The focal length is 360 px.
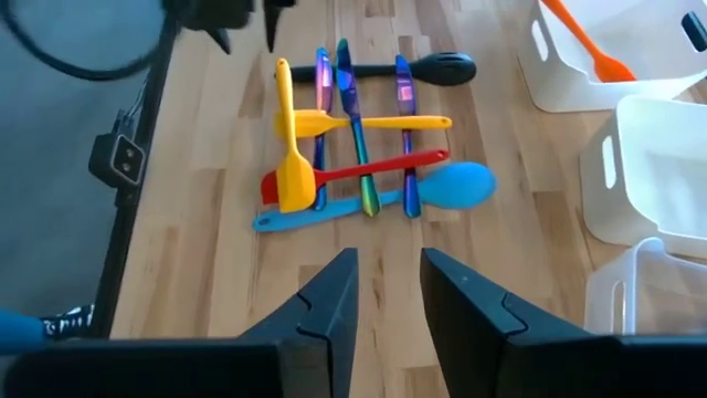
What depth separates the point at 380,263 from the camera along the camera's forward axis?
375mm

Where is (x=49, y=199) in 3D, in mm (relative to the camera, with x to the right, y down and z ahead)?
(-1181, 4, 1342)

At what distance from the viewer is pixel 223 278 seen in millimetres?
369

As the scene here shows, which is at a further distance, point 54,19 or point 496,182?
point 54,19

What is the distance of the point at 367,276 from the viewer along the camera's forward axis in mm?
369

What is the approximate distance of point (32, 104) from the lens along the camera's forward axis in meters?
1.52

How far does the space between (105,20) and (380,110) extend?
1957 mm

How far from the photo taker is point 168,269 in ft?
1.22

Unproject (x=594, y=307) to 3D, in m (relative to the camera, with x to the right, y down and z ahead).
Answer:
(0.227, 0.106, 0.342)

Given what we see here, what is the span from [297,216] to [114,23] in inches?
76.95

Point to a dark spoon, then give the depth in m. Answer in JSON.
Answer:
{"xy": [443, 70], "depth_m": 0.467}

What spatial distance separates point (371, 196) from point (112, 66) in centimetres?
177.3

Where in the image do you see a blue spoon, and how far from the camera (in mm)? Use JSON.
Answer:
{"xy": [458, 185], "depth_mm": 404}

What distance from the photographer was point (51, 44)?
1.67 metres

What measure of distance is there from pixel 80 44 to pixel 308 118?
6.182 feet

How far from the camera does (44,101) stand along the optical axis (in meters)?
1.53

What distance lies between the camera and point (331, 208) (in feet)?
1.28

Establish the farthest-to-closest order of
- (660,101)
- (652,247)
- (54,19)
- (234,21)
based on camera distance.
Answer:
1. (54,19)
2. (660,101)
3. (652,247)
4. (234,21)

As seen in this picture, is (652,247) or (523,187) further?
(523,187)
